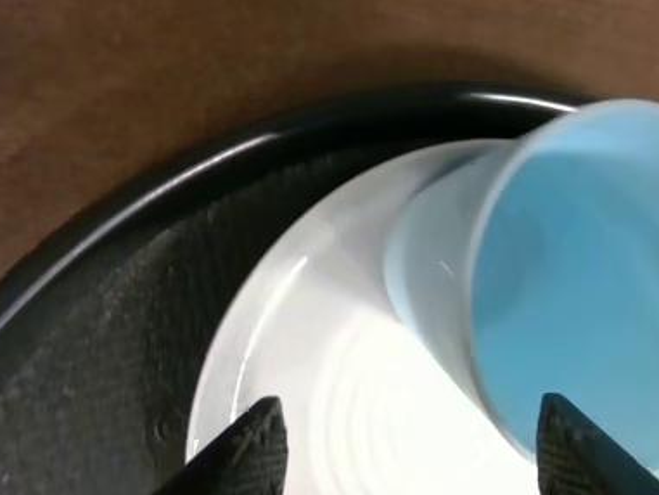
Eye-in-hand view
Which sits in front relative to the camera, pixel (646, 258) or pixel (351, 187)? pixel (646, 258)
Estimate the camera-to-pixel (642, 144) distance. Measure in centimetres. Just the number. 11.6
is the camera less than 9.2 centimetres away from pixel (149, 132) no
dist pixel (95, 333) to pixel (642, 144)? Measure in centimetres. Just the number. 15.5
